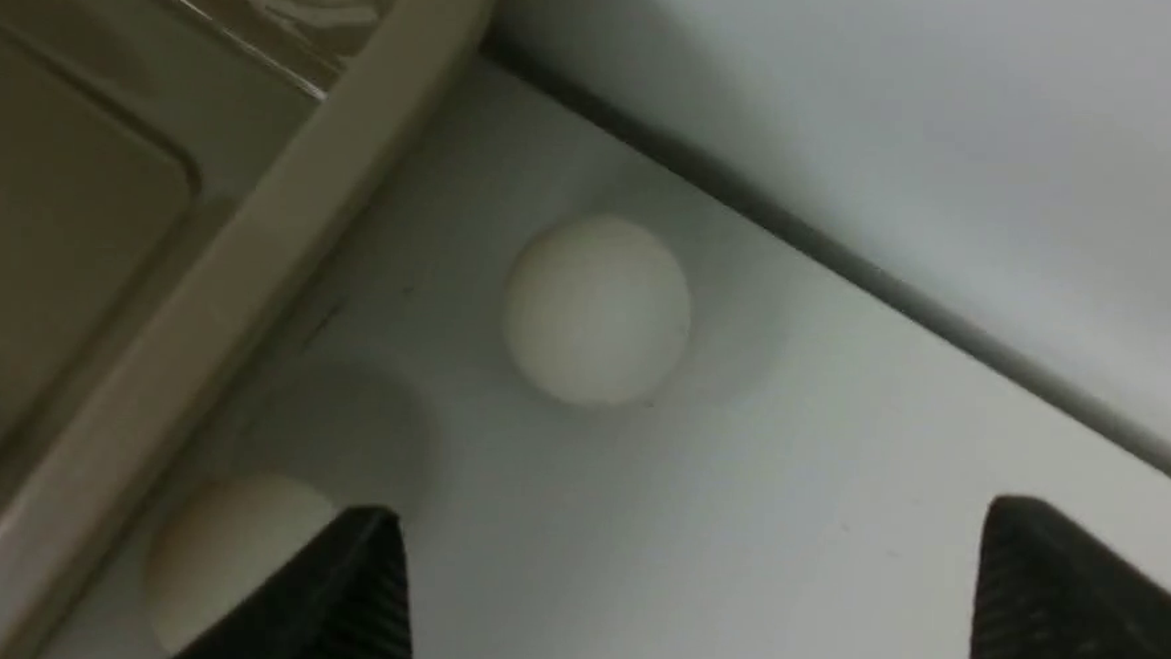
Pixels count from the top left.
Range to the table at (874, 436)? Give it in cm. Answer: 26.8 cm.
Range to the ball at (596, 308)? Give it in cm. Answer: 23.7 cm.
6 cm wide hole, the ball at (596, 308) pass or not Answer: Yes.
